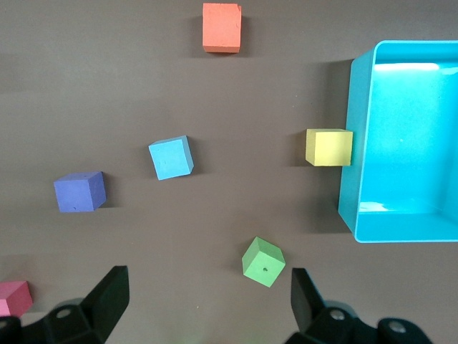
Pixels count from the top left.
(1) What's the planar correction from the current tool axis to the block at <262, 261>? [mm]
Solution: Right 76 millimetres and down 151 millimetres.
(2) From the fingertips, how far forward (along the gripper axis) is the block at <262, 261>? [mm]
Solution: 351 millimetres.
